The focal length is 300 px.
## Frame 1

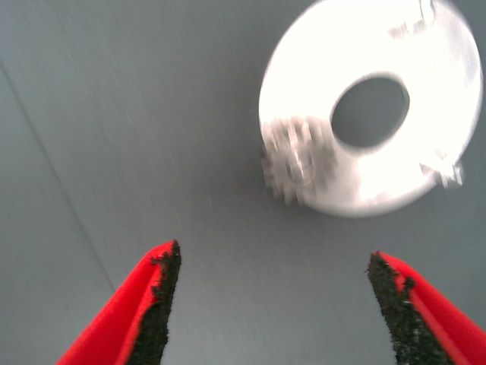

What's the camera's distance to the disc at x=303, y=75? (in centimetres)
16.8 cm
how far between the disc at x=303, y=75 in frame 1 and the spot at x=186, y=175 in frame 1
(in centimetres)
9.5 cm
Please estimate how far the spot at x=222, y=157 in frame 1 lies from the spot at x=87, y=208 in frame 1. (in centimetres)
10.0 cm
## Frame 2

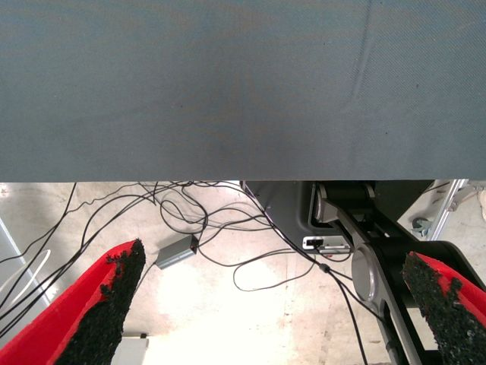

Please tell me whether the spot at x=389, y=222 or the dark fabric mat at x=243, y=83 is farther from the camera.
The spot at x=389, y=222
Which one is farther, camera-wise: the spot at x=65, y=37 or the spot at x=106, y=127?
The spot at x=106, y=127
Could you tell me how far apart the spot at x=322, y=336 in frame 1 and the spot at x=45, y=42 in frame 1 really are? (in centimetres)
29.6 cm
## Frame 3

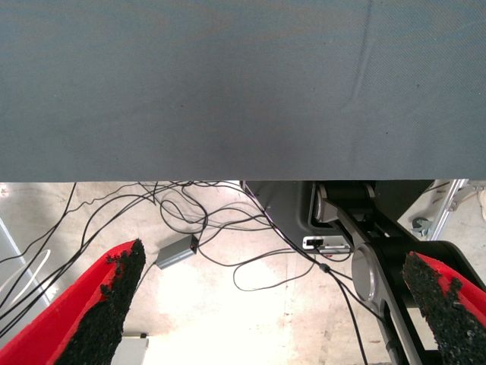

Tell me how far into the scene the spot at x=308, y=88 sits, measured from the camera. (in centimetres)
21.3 cm
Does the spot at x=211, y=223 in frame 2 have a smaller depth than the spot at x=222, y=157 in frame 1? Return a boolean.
False
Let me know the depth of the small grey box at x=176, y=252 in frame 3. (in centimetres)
145.9 cm
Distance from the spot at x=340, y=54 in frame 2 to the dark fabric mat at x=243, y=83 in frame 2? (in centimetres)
7.0 cm
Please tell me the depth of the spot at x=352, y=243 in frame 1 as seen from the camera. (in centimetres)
22.2 cm
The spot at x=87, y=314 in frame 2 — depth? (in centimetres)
6.5 cm
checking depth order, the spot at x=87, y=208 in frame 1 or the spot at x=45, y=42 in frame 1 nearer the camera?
The spot at x=45, y=42 in frame 1
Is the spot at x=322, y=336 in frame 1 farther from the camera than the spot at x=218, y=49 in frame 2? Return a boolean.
True
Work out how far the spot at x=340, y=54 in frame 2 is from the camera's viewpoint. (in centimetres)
20.2 cm
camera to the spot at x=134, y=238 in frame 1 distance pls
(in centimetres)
21.1 cm
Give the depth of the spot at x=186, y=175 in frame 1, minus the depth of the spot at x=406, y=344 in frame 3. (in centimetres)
-23.4 cm
